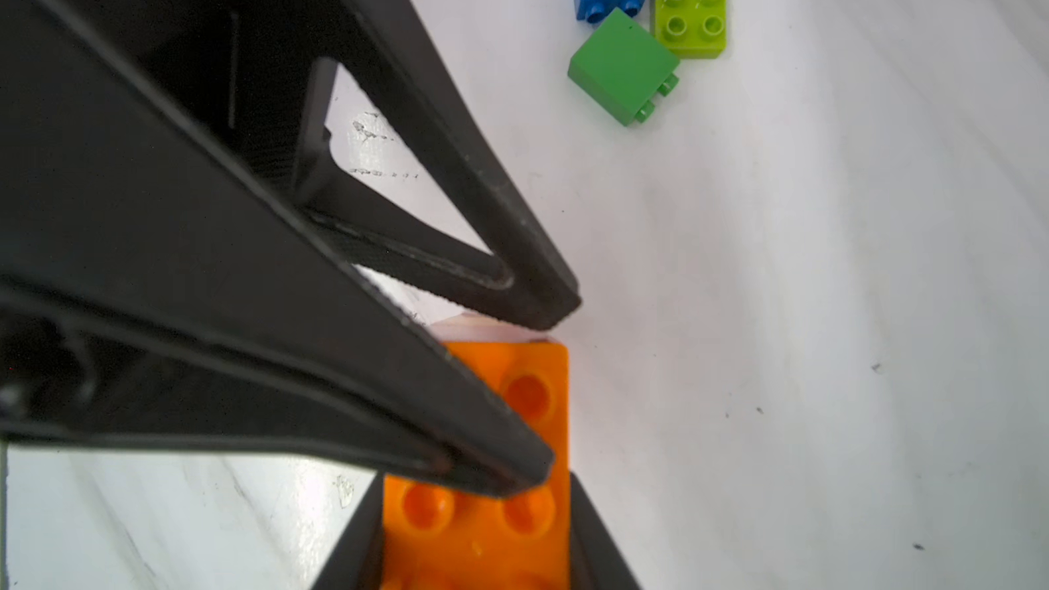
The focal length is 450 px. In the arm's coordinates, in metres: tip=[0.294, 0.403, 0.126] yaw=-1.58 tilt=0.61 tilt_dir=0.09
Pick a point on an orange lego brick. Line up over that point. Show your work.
Orange lego brick: pixel (476, 574)
Where the gripper would land: (475, 506)
Gap right in the picture ~ 0.002 m
Gap up in the picture ~ 0.000 m
Picture right, in the arm's axes = (cos(yaw), sin(yaw)) = (cos(-1.58), sin(-1.58)) = (-0.009, -1.000)
Picture up, in the arm's axes = (-sin(yaw), cos(yaw)) = (1.000, -0.009)
Move = gap right * picture right + gap up * picture up = 0.002 * (-0.009, -1.000) + 0.000 * (1.000, -0.009) = (0.000, -0.002) m
Goal = tip + move = (0.294, 0.403) + (0.000, -0.002) = (0.294, 0.401) m
Length of the move = sqrt(0.000**2 + (-0.002)**2) = 0.002 m
Lined up before the move (within 0.02 m)? 0.002 < 0.02, so yes
